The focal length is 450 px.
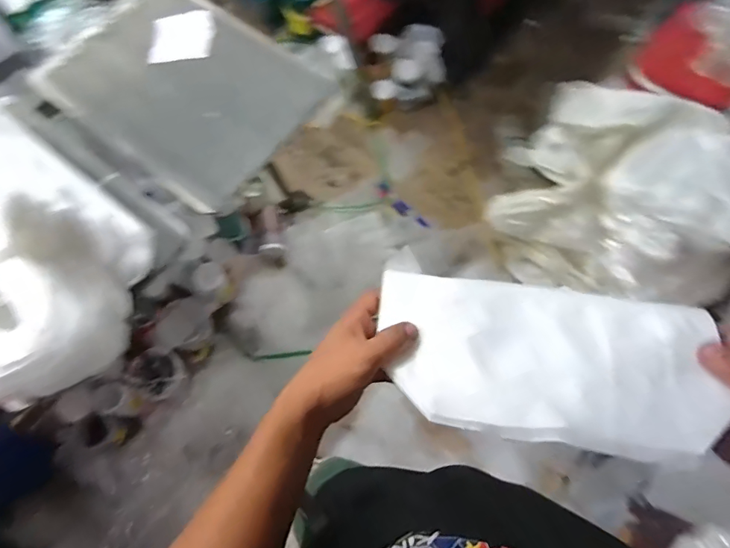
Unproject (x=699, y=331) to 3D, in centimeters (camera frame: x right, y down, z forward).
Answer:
(29.1, 5.0, 41.4)

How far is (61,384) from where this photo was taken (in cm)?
58.0

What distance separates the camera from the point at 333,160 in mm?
1808

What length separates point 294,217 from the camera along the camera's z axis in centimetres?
169.7

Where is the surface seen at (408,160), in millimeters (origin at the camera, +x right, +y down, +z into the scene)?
(172, -466, 1843)

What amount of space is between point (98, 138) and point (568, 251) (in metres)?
1.41

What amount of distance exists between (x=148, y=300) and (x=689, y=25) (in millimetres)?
2194

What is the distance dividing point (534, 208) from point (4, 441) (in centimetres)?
184.2

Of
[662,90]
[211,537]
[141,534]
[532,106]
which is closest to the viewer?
[211,537]

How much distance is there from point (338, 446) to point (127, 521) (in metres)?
0.64

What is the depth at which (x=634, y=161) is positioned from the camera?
1860 millimetres

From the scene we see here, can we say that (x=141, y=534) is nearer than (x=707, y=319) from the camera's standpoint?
No

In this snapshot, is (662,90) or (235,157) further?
(662,90)

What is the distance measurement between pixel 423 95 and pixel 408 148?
0.25 m

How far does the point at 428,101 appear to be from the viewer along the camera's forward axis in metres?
1.85

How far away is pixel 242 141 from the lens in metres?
0.91

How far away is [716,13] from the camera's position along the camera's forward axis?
1566mm

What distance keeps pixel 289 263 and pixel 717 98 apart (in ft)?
4.96

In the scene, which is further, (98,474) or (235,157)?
(98,474)

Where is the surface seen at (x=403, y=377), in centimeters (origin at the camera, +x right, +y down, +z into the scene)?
(3.1, 8.6, 37.5)

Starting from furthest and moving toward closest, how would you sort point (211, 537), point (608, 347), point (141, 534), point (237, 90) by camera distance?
1. point (141, 534)
2. point (237, 90)
3. point (608, 347)
4. point (211, 537)

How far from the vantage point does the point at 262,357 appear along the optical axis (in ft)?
5.03

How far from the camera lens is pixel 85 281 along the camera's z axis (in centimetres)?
58.7
